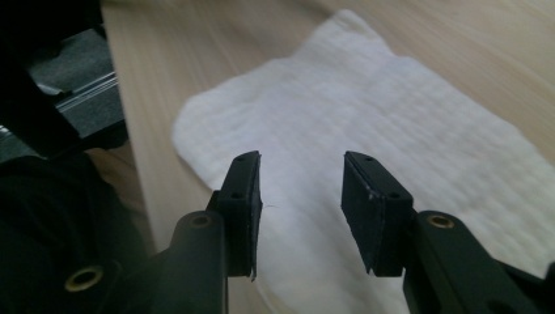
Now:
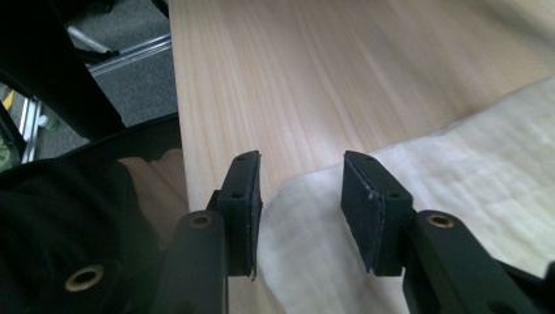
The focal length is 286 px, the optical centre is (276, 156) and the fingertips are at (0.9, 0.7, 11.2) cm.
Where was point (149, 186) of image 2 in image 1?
[110, 165]
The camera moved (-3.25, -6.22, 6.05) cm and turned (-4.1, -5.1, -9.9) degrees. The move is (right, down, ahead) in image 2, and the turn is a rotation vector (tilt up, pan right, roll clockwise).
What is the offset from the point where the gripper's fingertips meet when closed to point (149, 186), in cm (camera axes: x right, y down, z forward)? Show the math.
In image 1: (110, 165)
Lens distortion: small
With the camera's turn undone = (110, 165) rotated by (4.1, 5.1, 9.9) degrees = (144, 119)
Parallax in y = 119 - 186 = -67 px
Pixels from centre = 119 - 156 = -37 px
Depth = (focal length * move down - pixels from centre * move ahead) / parallax = (286 * (-6.22) - (-37) * 6.05) / (-67) = (-1778.92 - (-223.85)) / (-67) = -1555.07 / (-67) = 23.2 cm
Right of the camera = (x - centre x) * depth / focal length = (149 - 276) * 23.2 / 286 = -10.3 cm
Down from the camera = (y - centre y) * depth / focal length = (186 - 156) * 23.2 / 286 = 2.4 cm
From the fingertips = (right, down, depth) - fingertips = (-10.3, 2.4, 23.2) - (0.9, 0.7, 11.2) = (-11.2, 1.7, 12.0) cm
Would closing now pinch that exact spot? no
